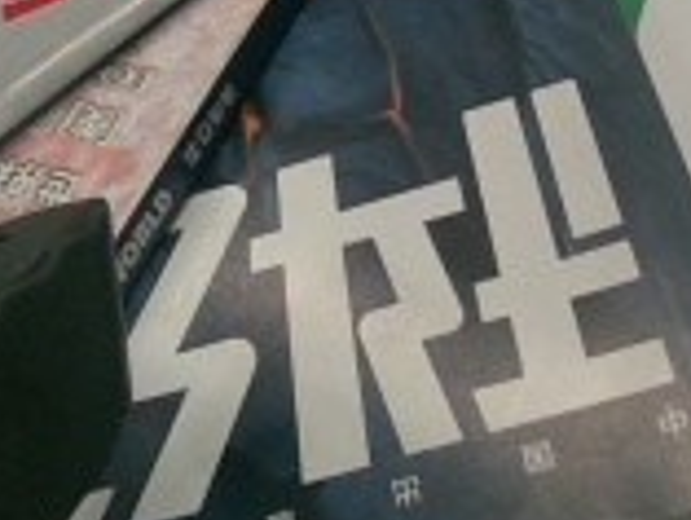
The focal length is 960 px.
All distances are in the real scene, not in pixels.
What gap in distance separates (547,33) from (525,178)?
0.022 meters

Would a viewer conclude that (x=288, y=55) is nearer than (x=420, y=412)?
No

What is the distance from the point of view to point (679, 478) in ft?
0.285

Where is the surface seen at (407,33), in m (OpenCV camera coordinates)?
(0.008, -0.030, 0.126)

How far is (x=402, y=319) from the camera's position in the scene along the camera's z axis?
106 mm

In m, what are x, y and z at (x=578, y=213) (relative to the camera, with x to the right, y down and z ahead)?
(0.026, -0.005, 0.104)

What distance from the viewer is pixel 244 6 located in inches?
5.11

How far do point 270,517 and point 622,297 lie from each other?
4.2cm

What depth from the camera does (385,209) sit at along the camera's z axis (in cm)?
11.3

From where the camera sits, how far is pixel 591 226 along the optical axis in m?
0.103

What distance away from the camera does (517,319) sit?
3.97 inches

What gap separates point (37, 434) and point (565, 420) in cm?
4.8

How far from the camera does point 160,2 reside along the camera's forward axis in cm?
13.1

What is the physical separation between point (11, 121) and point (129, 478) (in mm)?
51

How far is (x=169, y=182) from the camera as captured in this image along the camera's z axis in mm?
121

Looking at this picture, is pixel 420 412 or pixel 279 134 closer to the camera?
pixel 420 412

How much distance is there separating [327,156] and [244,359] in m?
0.027

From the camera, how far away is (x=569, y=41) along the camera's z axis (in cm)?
11.7

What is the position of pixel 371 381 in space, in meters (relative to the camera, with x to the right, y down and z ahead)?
(0.003, 0.013, 0.103)
